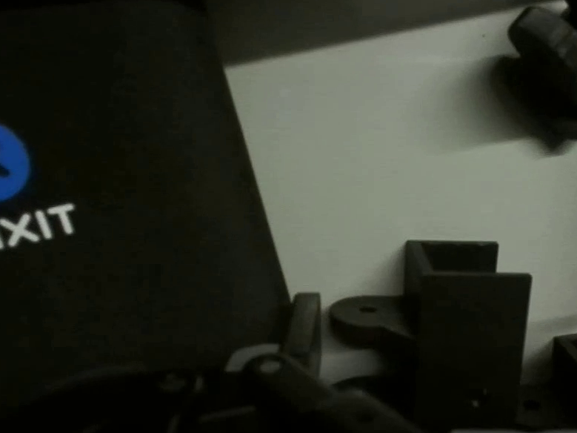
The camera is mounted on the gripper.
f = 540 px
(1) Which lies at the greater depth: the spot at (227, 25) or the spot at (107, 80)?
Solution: spot at (227, 25)
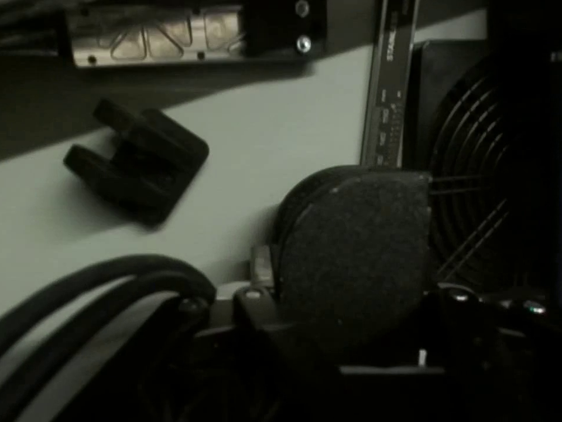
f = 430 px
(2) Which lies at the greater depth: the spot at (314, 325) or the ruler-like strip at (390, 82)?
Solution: ruler-like strip at (390, 82)
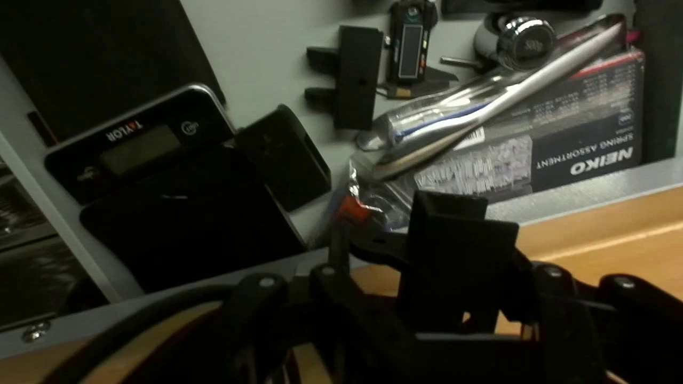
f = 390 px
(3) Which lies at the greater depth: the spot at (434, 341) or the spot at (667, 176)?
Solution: spot at (667, 176)
